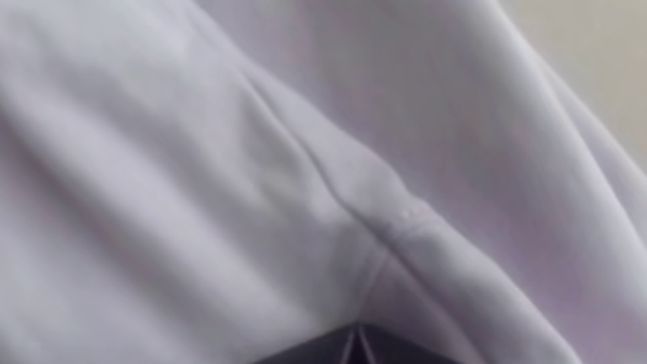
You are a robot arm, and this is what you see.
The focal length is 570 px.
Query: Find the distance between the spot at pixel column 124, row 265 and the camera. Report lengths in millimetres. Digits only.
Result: 114
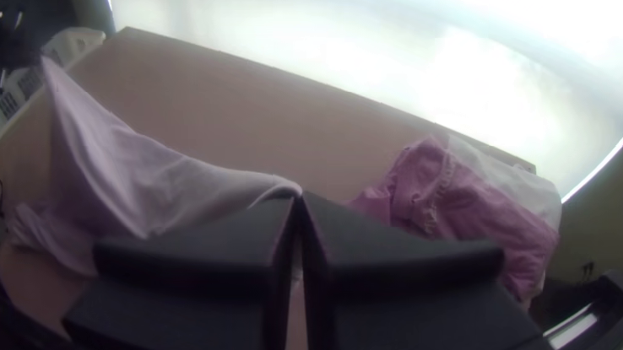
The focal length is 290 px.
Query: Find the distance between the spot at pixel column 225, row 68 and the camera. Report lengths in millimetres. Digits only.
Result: 601
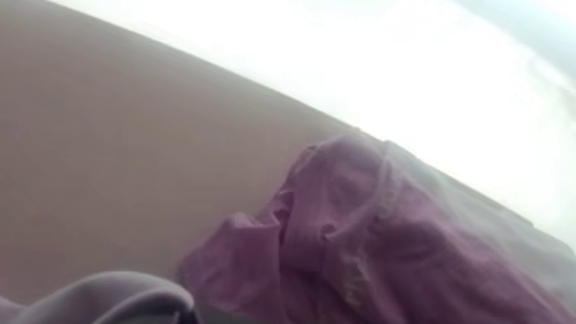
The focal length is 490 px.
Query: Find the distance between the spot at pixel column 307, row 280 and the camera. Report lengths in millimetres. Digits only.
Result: 318
